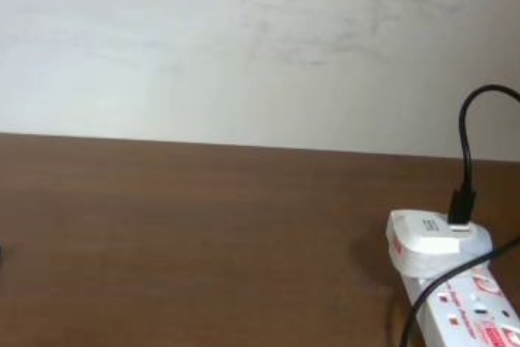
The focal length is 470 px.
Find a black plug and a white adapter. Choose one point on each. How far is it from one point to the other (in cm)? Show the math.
Black plug: pixel (463, 197), depth ≈ 35.4 cm
White adapter: pixel (466, 317), depth ≈ 31.9 cm
Gap in the image plane ≈ 8.2 cm
Depth gap = 35.4 - 31.9 = 3.5 cm
Distance = √(gap in the image plane² + depth gap²) = √(8.2² + 3.5²) = 8.9 cm
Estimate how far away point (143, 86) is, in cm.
60.2
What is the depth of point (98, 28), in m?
0.570
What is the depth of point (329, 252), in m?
0.425
